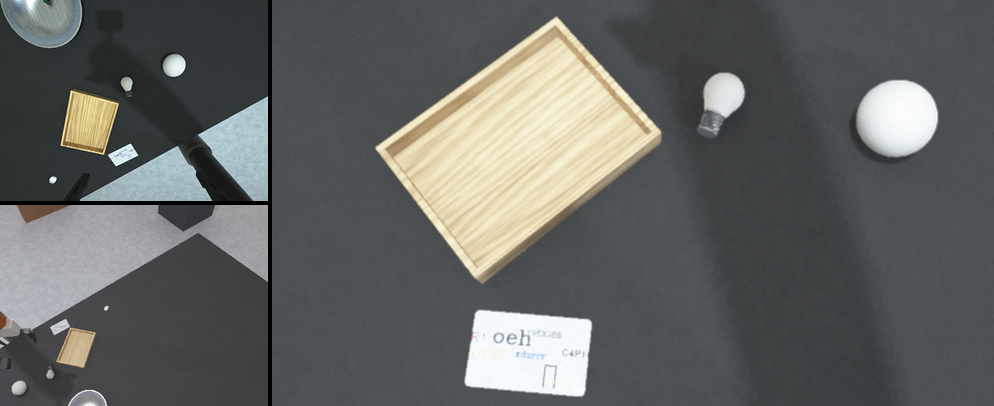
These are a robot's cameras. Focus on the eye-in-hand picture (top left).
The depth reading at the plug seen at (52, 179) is 46.5 cm.
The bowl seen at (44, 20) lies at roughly 32.8 cm from the camera.
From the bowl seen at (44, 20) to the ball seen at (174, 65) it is 32.5 cm.
